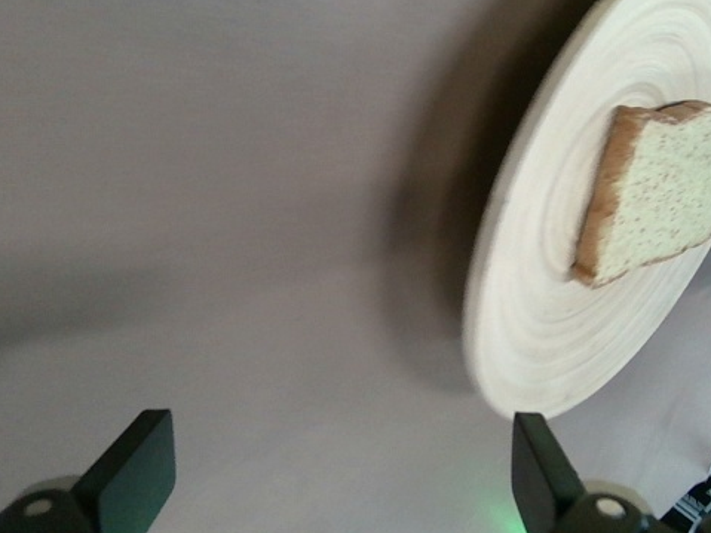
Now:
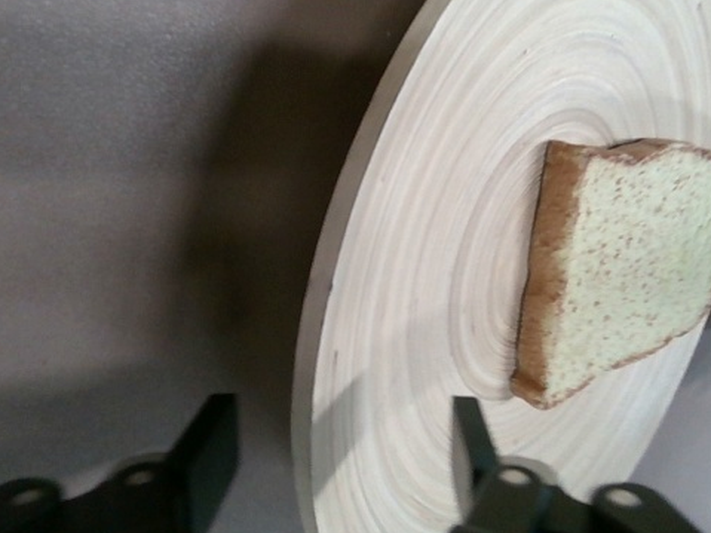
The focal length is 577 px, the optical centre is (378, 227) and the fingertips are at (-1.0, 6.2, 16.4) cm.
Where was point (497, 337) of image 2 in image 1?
[566, 239]
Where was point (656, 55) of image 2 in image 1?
[704, 42]
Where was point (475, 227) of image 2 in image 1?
[564, 165]
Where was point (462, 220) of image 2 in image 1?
[557, 160]
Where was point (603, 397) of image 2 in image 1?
[632, 286]
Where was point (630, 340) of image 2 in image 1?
[656, 247]
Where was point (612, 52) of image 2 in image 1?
[672, 43]
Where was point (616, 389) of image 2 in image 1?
[642, 282]
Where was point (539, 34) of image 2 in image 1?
[625, 39]
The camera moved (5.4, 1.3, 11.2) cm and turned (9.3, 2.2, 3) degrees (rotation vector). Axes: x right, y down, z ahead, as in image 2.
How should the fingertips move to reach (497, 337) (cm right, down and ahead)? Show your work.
Same point in image 1: (566, 239)
Lens distortion: small
Corrected for the turn = (566, 239) rotated by (-9.3, -2.2, -3) degrees = (547, 324)
Shift in x = 547 − 497 = 50 px
Pixels from centre = 547 − 378 = 169 px
Depth = (focal length × move right − pixels from centre × move ahead) / shift = (577 × 5.4 − 169 × 11.2) / 50 = (3115.8 − 1892.8) / 50 = 1223 / 50 = 24.5 cm
Right of the camera = (x − centre x) × depth / focal length = (497 − 378) × 24.5 / 577 = 5.1 cm
Down from the camera = (y − centre y) × depth / focal length = (337 − 227) × 24.5 / 577 = 4.7 cm
Offset = (right, down, depth) − fingertips = (5.1, 4.7, 24.5) − (-1.0, 6.2, 16.4) = (6.1, -1.5, 8.1) cm
Would closing now pinch that exact spot? no
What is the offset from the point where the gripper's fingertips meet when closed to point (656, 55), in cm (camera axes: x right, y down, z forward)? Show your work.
Same point in image 1: (704, 42)
Lens distortion: small
Corrected for the turn = (704, 42) rotated by (-9.3, -2.2, -3) degrees = (656, 129)
Shift in y = 129 − 55 = 74 px
Pixels from centre = 129 − 227 = -98 px
Depth = (focal length × move down − pixels from centre × move ahead) / shift = (577 × 1.3 − (-98) × 11.2) / 74 = (750.1 − (-1097.6)) / 74 = 1847.7 / 74 = 25.0 cm
Right of the camera ≈ 12.2 cm
Down from the camera ≈ -7.5 cm
Offset = (right, down, depth) − fingertips = (12.2, -7.5, 25.0) − (-1.0, 6.2, 16.4) = (13.2, -13.7, 8.6) cm
Would closing now pinch that exact spot? no
